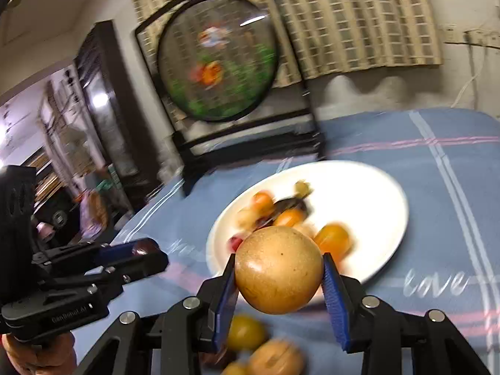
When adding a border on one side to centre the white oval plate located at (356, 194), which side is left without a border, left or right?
left
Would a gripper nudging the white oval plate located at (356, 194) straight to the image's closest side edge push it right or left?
right
